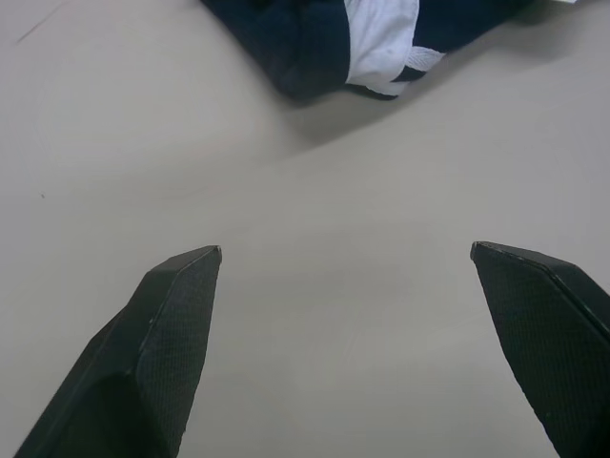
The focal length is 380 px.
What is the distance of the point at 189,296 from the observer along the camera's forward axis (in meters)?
0.08

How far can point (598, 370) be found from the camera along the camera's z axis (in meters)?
0.06

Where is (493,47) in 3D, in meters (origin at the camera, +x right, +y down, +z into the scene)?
(0.094, -0.091, 0.185)

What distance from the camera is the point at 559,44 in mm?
178

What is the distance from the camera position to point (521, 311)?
3.12 inches

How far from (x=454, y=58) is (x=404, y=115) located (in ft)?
0.14

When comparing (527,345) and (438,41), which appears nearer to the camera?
(527,345)

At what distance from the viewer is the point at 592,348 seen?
6.1 centimetres

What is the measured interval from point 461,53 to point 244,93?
0.11 meters

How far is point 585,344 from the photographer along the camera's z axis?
0.204 feet

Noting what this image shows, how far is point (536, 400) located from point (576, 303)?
24 millimetres

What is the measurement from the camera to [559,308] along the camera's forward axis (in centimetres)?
6.8

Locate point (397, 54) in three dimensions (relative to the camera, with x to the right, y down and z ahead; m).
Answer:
(0.043, -0.082, 0.174)

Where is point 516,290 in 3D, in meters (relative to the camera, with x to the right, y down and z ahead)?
(0.046, 0.013, 0.081)

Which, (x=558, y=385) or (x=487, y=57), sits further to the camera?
(x=487, y=57)

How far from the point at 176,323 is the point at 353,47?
0.15 meters

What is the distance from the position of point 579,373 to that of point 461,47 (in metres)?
0.17

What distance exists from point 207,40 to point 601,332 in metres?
0.24

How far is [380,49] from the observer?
17.3cm

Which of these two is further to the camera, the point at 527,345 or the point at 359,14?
the point at 359,14

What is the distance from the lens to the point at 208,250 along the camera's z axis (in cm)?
9.4
